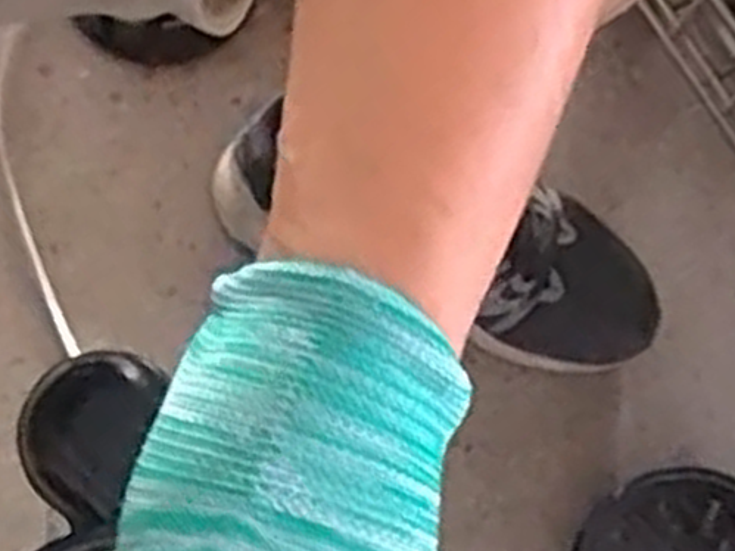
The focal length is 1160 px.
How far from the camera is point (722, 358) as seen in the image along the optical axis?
2.597 ft

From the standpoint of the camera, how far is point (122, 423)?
0.47 meters

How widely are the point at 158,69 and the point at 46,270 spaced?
161mm

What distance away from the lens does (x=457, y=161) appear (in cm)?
23.6

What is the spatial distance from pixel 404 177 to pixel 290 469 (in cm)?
6.1

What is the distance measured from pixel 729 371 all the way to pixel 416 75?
60.3cm

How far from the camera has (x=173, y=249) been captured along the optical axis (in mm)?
769

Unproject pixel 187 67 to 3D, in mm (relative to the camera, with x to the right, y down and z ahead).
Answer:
(-123, -142, 806)

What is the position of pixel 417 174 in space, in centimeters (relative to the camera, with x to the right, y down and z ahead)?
(0.9, -1.9, 23.3)

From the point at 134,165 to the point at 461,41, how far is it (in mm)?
571

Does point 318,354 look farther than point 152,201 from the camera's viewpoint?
No

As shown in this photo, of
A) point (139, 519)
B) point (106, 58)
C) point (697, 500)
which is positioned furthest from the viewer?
point (106, 58)

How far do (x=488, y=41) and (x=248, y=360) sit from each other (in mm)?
78

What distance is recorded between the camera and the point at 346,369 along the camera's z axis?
0.23 m

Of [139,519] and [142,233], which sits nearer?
[139,519]

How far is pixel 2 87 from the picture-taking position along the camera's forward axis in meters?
0.77

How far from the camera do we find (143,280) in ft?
2.49

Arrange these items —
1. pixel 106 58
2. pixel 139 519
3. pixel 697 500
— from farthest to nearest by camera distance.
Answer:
pixel 106 58 → pixel 697 500 → pixel 139 519

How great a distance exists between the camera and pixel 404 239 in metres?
0.23

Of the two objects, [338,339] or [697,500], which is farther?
[697,500]

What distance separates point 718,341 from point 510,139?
595 mm

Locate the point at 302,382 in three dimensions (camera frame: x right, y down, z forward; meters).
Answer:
(-0.013, 0.021, 0.227)

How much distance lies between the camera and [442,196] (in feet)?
0.77
